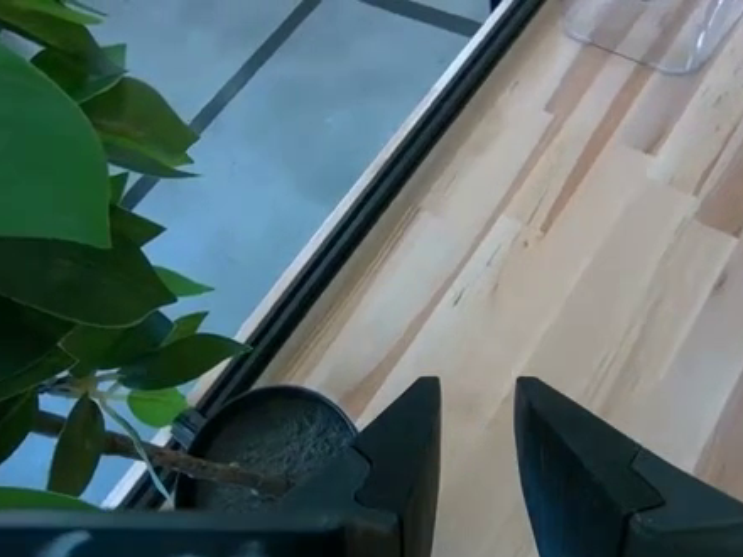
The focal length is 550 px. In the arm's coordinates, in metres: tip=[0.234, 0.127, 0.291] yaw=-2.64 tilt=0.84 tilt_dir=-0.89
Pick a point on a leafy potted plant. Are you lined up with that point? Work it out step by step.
Leafy potted plant: pixel (31, 294)
Going straight down, the gripper lands at: (540, 532)
Error right in the image ≈ -0.074 m
Error up in the image ≈ 0.012 m
Image right, in the arm's axes = (cos(yaw), sin(yaw)) = (cos(-2.64), sin(-2.64)) = (-0.877, -0.481)
Image up, in the arm's axes = (-sin(yaw), cos(yaw)) = (0.481, -0.877)
Move = error right × image right + error up × image up = -0.074 × (-0.877, -0.481) + 0.012 × (0.481, -0.877) = (0.071, 0.025) m
New position = tip + move = (0.234, 0.127) + (0.071, 0.025) = (0.305, 0.152) m
Length of the move = √(0.071² + 0.025²) = 0.075 m
Lined up (within 0.02 m)? 0.075 ≥ 0.02, so no
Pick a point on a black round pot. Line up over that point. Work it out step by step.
Black round pot: pixel (282, 429)
Going straight down, the gripper lands at: (540, 532)
Error right in the image ≈ -0.156 m
Error up in the image ≈ 0.058 m
Image right, in the arm's axes = (cos(yaw), sin(yaw)) = (cos(-2.64), sin(-2.64)) = (-0.877, -0.481)
Image up, in the arm's axes = (-sin(yaw), cos(yaw)) = (0.481, -0.877)
Move = error right × image right + error up × image up = -0.156 × (-0.877, -0.481) + 0.058 × (0.481, -0.877) = (0.165, 0.024) m
New position = tip + move = (0.234, 0.127) + (0.165, 0.024) = (0.399, 0.151) m
Length of the move = √(0.165² + 0.024²) = 0.167 m
Lined up to begin with (within 0.02 m)? 0.167 ≥ 0.02, so no
